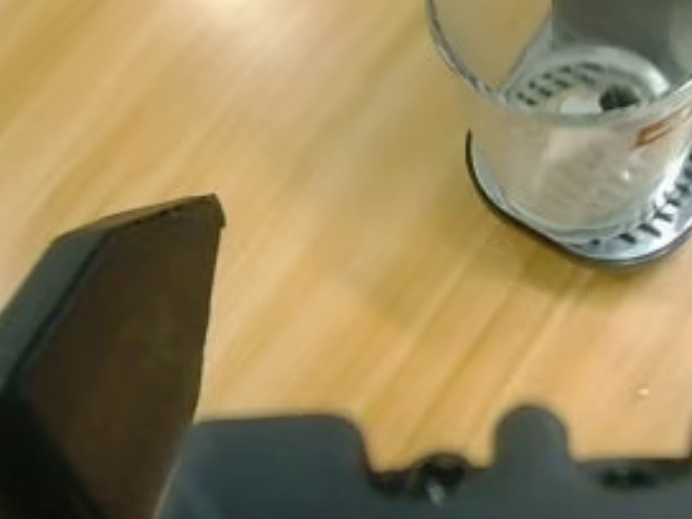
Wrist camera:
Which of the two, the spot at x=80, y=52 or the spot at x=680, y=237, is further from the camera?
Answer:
the spot at x=80, y=52
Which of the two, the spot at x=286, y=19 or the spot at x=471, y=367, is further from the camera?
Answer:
the spot at x=286, y=19
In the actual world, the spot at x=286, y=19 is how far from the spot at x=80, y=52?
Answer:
8.6 centimeters
